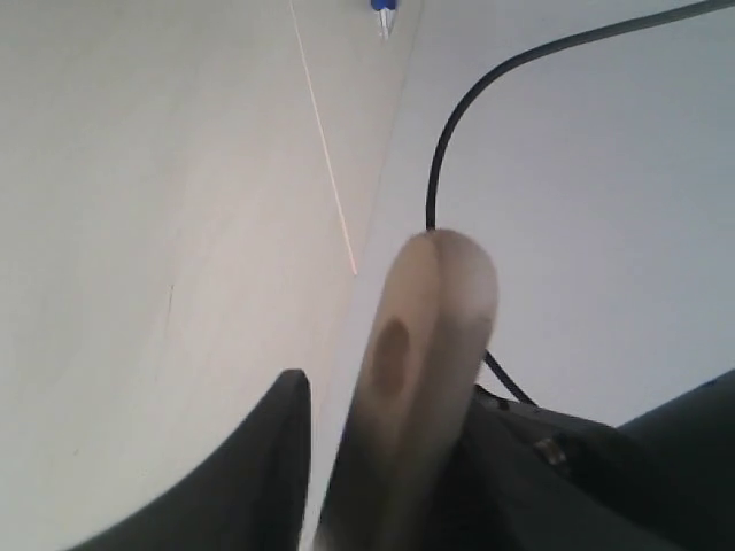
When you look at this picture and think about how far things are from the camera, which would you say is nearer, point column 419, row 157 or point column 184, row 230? The nearer one is point column 184, row 230.
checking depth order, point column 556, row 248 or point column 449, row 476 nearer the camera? Point column 449, row 476, I think.
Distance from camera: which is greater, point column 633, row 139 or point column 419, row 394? Point column 633, row 139 lies farther out.
